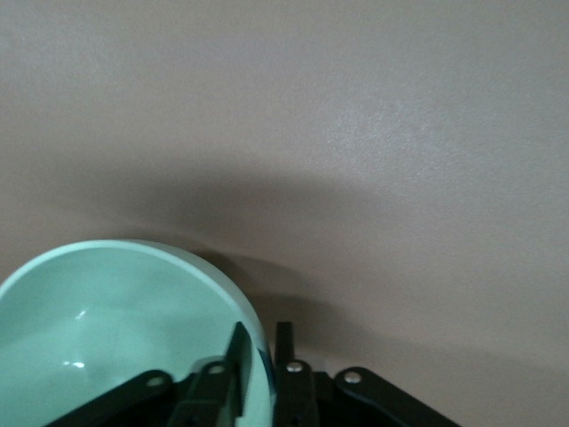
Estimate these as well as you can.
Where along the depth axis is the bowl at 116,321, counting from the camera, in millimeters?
188 mm

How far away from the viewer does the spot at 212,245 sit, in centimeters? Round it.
19 cm

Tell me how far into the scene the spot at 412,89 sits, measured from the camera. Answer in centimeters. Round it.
17 cm

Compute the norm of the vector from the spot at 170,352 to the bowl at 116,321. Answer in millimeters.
34 mm

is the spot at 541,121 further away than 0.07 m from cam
yes

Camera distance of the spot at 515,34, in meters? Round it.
0.16 m

